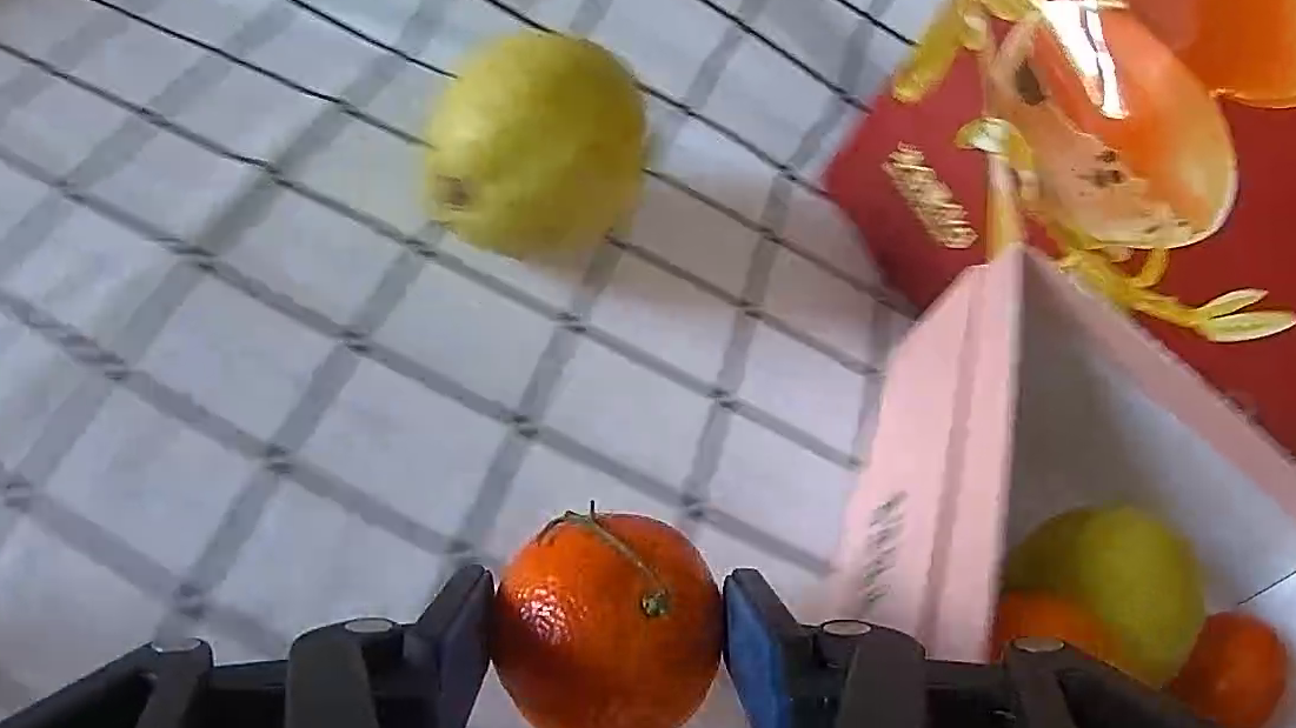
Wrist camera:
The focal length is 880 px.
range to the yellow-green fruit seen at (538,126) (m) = 0.206
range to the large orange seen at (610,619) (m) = 0.115
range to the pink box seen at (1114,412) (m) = 0.242
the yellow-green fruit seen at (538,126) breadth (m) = 0.055
